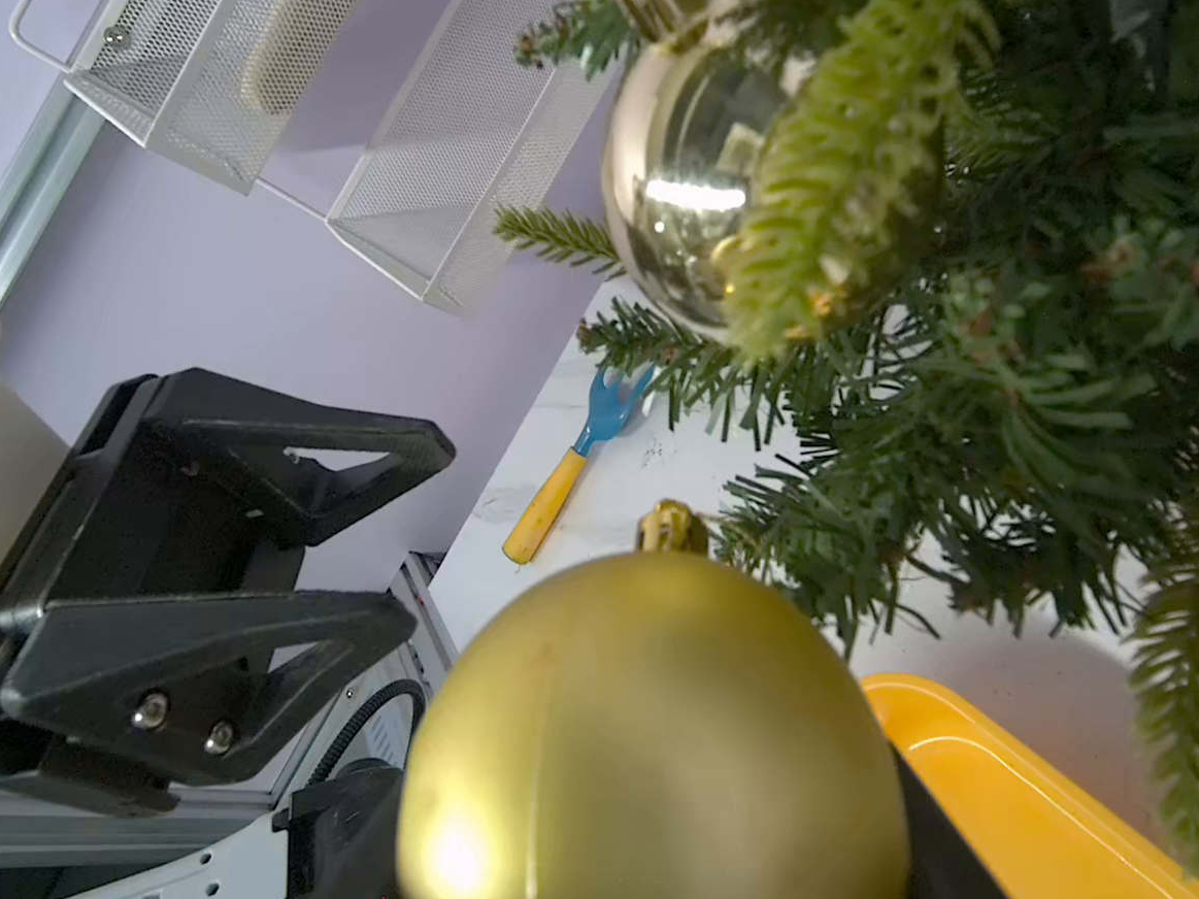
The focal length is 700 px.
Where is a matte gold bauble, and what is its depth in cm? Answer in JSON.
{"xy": [652, 846], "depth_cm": 6.5}
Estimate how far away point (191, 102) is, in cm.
37.0
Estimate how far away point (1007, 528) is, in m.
0.129
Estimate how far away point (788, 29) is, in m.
0.101
